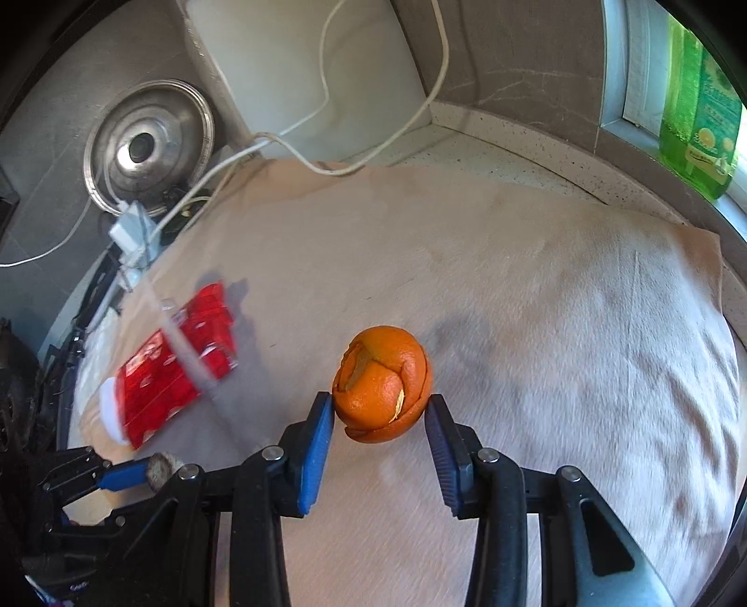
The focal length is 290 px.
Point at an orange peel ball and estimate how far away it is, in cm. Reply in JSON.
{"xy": [382, 384], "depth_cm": 11.0}
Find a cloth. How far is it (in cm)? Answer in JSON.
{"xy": [572, 327], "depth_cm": 15.4}
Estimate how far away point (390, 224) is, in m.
0.25
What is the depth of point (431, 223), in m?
0.24
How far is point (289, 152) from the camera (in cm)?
30.8
